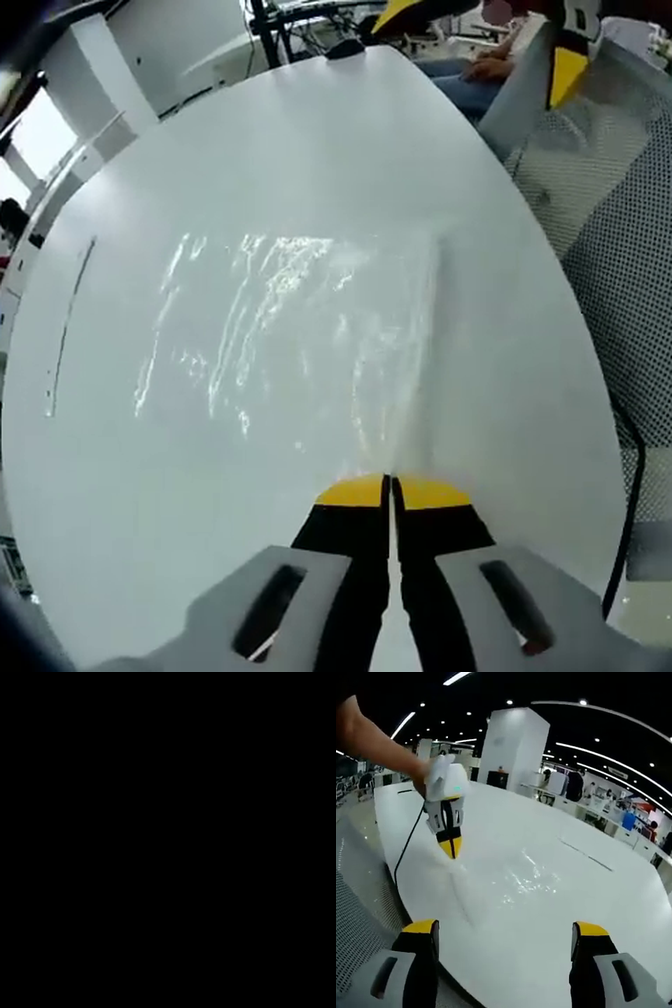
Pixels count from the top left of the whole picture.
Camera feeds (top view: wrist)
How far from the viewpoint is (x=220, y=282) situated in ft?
0.752

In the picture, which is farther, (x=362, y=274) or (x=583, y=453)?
(x=362, y=274)

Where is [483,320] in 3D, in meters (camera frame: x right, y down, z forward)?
(0.089, -0.009, 0.164)

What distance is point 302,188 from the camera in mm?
247

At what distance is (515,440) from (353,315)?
12.4 cm

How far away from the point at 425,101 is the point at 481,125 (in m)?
0.094

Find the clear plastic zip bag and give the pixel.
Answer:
[298,337]

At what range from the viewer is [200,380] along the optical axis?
20.1 centimetres

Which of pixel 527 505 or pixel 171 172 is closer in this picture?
pixel 527 505

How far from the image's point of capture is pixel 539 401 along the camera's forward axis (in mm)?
138

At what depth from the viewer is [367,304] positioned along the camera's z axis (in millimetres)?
187

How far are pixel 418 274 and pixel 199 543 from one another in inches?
9.72

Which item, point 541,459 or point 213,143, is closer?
point 541,459

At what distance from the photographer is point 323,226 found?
22.2 centimetres

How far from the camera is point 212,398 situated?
0.193 meters

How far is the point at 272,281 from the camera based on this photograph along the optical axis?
0.704ft

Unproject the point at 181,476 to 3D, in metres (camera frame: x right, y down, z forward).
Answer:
(-0.118, 0.100, 0.179)

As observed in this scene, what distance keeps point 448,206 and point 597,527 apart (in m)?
0.253
